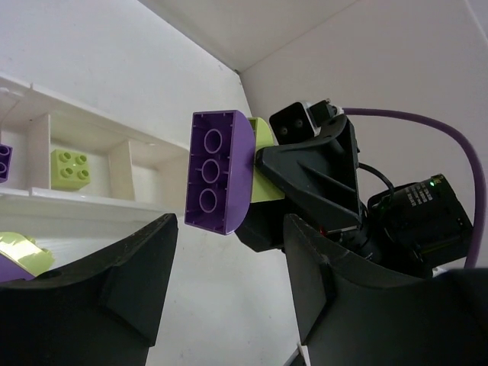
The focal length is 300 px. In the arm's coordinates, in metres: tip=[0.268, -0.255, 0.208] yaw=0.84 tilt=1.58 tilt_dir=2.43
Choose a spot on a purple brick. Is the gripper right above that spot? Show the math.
Purple brick: pixel (223, 144)
Where the gripper would land: (230, 221)
Offset right in the image ≈ -0.021 m
Offset up in the image ≈ 0.032 m
Image right, in the arm's axes = (cos(yaw), sin(yaw)) = (cos(0.84), sin(0.84)) = (0.667, 0.745)
Image up, in the arm's axes = (-sin(yaw), cos(yaw)) = (-0.745, 0.667)
Move = offset right × image right + offset up × image up = -0.021 × (0.667, 0.745) + 0.032 × (-0.745, 0.667) = (-0.038, 0.006) m
Goal = tip + move = (0.268, -0.255) + (-0.038, 0.006) = (0.230, -0.249) m
Length of the move = √((-0.038)² + 0.006²) = 0.038 m
Lined up (within 0.02 m)? 0.038 ≥ 0.02, so no
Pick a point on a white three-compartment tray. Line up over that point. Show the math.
White three-compartment tray: pixel (119, 173)
Where the gripper would land: (230, 221)
Offset right in the image ≈ 0.020 m (measured in the arm's xy plane; from this camera angle, the point appears left of the landing spot)
Offset up in the image ≈ 0.145 m
Image right, in the arm's axes = (cos(yaw), sin(yaw)) = (cos(0.84), sin(0.84)) = (0.667, 0.745)
Image up, in the arm's axes = (-sin(yaw), cos(yaw)) = (-0.745, 0.667)
Move = offset right × image right + offset up × image up = 0.020 × (0.667, 0.745) + 0.145 × (-0.745, 0.667) = (-0.095, 0.112) m
Goal = tip + move = (0.268, -0.255) + (-0.095, 0.112) = (0.173, -0.143) m
Length of the move = √((-0.095)² + 0.112²) = 0.147 m
Already lined up (within 0.02 m)? 0.147 ≥ 0.02, so no
